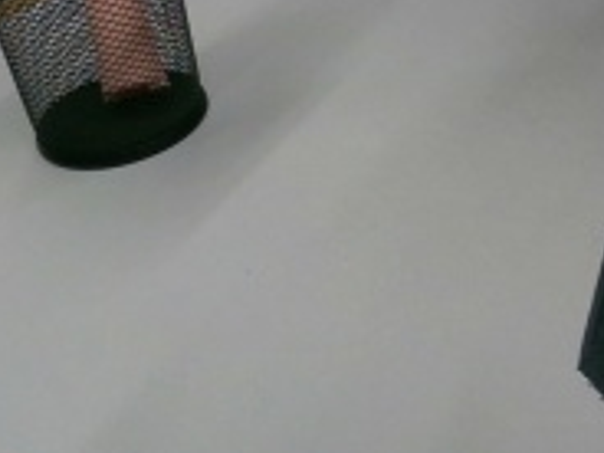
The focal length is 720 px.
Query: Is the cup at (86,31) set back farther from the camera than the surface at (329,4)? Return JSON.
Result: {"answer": false}
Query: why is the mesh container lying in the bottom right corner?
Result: it's actually in the top left corner, not the bottom right.
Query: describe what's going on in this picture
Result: a dark mesh container with something pinkish inside is partly in view on a plain, light grey surface. a bit of a dark object pokes in from the right edge. most of the surface is empty, with some soft shadows across it.
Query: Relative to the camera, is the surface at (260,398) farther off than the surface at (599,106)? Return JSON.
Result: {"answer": false}
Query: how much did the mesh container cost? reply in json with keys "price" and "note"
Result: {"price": null, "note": "can't tell the price from a photo"}
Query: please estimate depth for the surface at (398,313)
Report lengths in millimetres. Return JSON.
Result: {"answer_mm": 219}
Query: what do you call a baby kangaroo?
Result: a baby kangaroo is called a joey.
